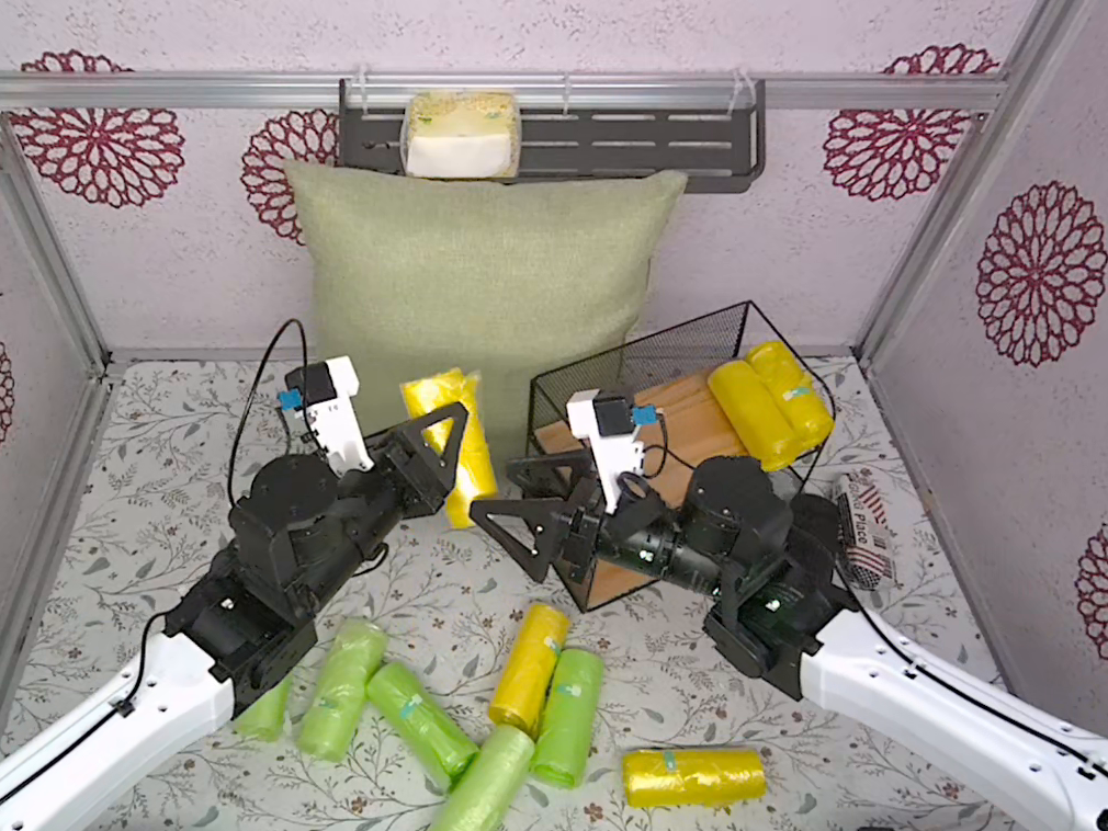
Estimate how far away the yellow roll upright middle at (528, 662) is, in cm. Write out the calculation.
Actual size ≈ 13.4 cm
Edges: (509, 719), (547, 604)
Size in pixels = √((547 - 509)² + (719 - 604)²) = 121 px
Focal length ≈ 820 px
Depth = focal length × actual size / size in pixels = 820 × 13.4 / 121 = 90.8 cm
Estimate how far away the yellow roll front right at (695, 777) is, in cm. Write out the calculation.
Actual size ≈ 13.7 cm
Edges: (625, 777), (765, 777)
Size in pixels = 765 - 625 = 140 px
Depth = focal length × actual size / size in pixels = 820 × 13.7 / 140 = 80.2 cm
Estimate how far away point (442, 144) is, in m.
0.925
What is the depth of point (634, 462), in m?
0.629
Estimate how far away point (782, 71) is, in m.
0.945
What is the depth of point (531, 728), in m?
0.852
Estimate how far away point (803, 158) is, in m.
1.041
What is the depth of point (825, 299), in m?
1.217
